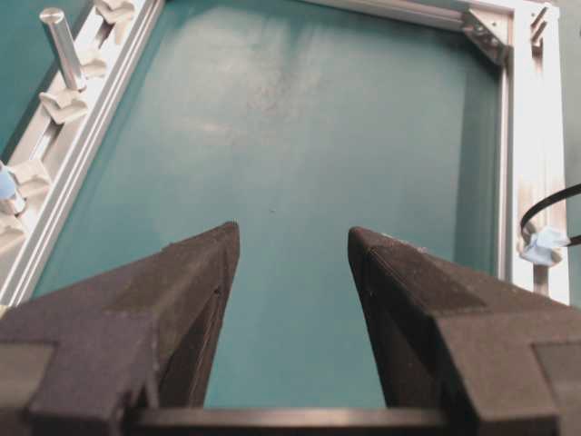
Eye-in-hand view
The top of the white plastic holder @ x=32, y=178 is 4 centimeters above the table.
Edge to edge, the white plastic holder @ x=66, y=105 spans 2 centimeters.
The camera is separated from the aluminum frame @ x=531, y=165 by 34 centimeters.
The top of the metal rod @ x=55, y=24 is 8 centimeters above the table.
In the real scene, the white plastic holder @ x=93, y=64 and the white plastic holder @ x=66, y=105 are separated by 3 centimeters, point to point.
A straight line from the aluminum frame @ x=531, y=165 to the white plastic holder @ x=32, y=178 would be 28 centimeters long.
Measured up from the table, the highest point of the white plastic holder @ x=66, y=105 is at 4 centimeters.
